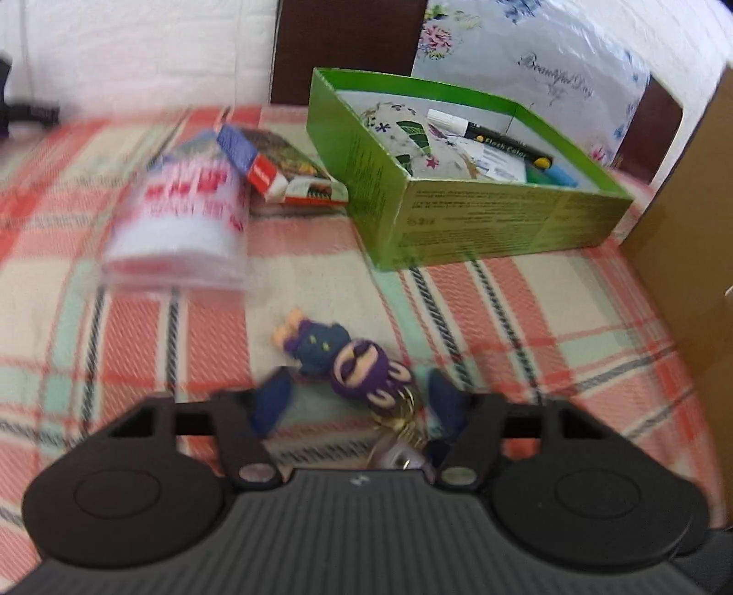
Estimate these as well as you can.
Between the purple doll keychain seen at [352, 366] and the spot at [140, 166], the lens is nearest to the purple doll keychain seen at [352, 366].
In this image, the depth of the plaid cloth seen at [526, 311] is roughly twenty-two centimetres.
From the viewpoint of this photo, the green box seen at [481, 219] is twenty centimetres away.
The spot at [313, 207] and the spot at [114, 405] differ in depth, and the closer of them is the spot at [114, 405].
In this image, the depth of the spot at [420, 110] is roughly thirty-four centimetres.
